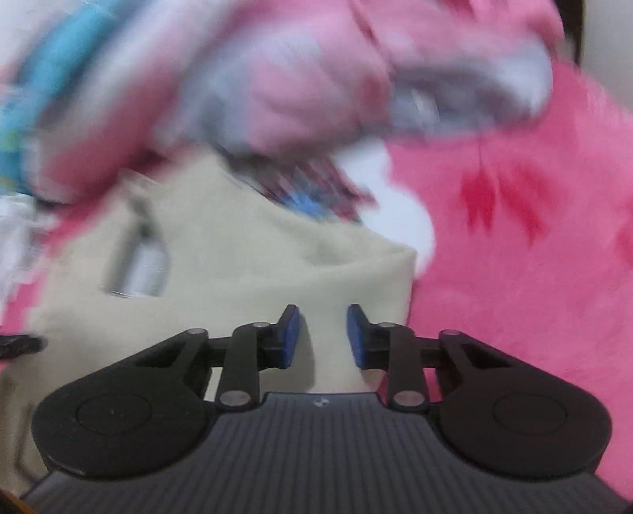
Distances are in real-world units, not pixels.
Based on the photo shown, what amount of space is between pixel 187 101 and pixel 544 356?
1.425ft

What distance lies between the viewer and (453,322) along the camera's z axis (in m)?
0.20

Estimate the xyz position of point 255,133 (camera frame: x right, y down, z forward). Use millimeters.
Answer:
(-65, -124, 260)

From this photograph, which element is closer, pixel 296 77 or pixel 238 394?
pixel 238 394

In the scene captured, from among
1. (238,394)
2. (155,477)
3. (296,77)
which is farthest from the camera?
(296,77)

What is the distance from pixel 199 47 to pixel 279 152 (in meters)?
0.19

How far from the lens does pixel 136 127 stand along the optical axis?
29.0cm

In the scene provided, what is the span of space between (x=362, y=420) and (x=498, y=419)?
30mm

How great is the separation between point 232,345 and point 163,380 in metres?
0.03

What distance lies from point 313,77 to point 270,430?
0.29 m

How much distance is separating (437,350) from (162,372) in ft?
0.26

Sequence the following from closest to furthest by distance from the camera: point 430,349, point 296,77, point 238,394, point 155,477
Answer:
point 155,477 < point 238,394 < point 430,349 < point 296,77

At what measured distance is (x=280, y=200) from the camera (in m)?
0.28

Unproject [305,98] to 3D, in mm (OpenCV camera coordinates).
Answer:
(-17, -157, 251)

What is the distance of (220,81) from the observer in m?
0.27

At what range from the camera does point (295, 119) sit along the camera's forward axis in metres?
0.25

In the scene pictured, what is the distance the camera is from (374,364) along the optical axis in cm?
9.7

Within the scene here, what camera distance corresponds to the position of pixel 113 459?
0.03 meters

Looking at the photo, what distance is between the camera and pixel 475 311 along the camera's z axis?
197 mm

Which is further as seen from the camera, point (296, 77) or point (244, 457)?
point (296, 77)

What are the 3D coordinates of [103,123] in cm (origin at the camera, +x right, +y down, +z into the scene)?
(-28.1, -17.7, 26.5)

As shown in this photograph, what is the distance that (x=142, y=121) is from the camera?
28.8cm

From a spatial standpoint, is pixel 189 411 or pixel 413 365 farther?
pixel 413 365
